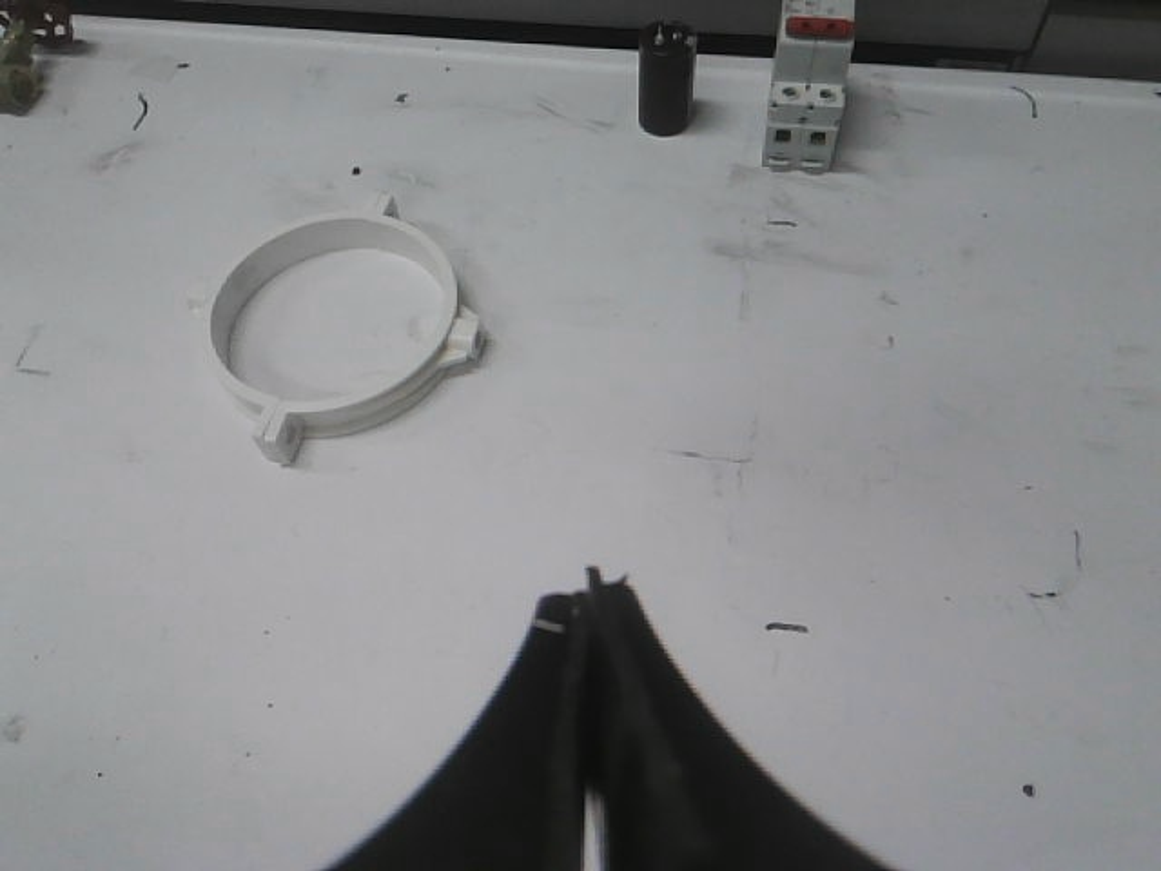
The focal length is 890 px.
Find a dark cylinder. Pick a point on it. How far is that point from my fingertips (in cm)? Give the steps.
Where the fingertips would meet: pixel (597, 659), depth ≈ 11.7 cm
Dark cylinder: pixel (666, 46), depth ≈ 45.8 cm
Forward = object depth − fingertip depth = 45.8 − 11.7 = 34.1 cm
Right of the fingertips ≈ 4.4 cm
Down from the fingertips ≈ -22.0 cm
Straight-line distance = √(forward² + right² + down²) = √(34.1² + 4.4² + (-22.0)²) = 40.8 cm
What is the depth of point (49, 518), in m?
0.384
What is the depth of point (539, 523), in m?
0.370
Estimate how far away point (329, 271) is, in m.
0.455
